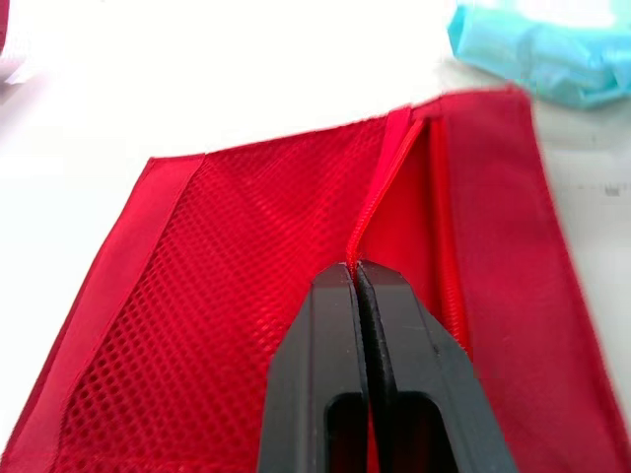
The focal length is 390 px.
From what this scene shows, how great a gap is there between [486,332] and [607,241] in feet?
0.19

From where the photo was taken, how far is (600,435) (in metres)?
0.09

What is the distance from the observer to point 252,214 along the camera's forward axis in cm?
15.0

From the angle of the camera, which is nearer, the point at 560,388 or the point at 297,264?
the point at 560,388

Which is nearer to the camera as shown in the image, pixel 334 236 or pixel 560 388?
pixel 560 388

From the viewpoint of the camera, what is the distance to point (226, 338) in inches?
4.71

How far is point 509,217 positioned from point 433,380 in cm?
7.7

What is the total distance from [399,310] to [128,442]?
0.09 metres

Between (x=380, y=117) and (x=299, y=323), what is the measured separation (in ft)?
0.36

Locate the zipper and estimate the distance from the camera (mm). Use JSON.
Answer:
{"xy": [363, 220], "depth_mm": 122}

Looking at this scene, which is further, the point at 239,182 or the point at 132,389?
the point at 239,182

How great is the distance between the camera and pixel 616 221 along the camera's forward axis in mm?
124

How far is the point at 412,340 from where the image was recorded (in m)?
0.07

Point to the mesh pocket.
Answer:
(237, 266)

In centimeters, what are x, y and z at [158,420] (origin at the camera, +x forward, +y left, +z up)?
(10.9, 4.5, -5.2)

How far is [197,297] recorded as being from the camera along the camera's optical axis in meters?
0.13

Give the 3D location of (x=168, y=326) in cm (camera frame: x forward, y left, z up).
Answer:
(12.7, 4.9, -2.9)

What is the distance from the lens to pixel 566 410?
88mm

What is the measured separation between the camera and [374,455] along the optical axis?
66mm
